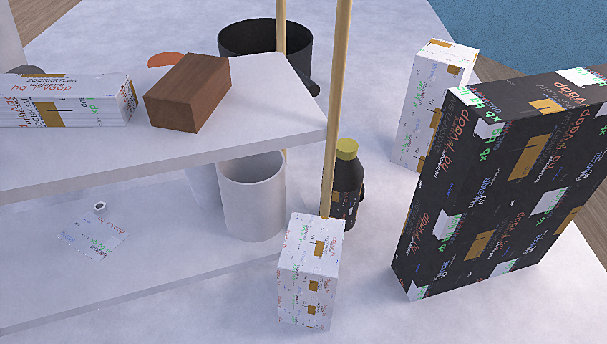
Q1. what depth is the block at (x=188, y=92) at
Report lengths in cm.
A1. It's about 37.3 centimetres away.

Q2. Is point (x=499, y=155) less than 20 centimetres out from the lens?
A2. no

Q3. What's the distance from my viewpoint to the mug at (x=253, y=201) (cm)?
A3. Around 47.2 centimetres.

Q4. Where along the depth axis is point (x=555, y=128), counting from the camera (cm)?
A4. I'd say 32.7 centimetres.

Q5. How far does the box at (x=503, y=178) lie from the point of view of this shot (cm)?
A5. The camera is 35.5 centimetres from the box at (x=503, y=178).

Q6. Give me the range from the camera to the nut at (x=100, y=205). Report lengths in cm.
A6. Its depth is about 56.8 centimetres.

